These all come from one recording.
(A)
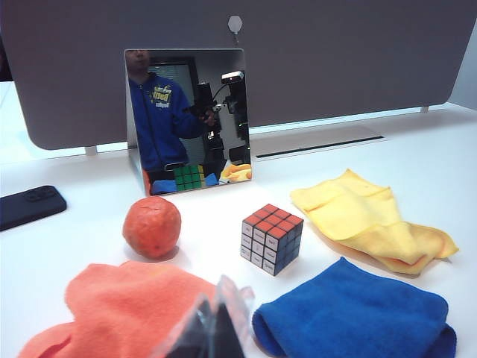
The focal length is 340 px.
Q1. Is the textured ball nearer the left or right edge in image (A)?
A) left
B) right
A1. A) left

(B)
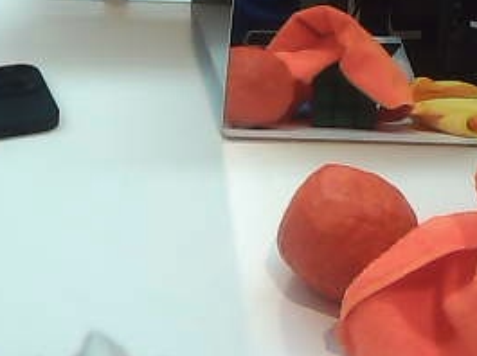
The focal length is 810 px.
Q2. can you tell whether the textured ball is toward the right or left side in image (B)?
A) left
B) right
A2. B) right

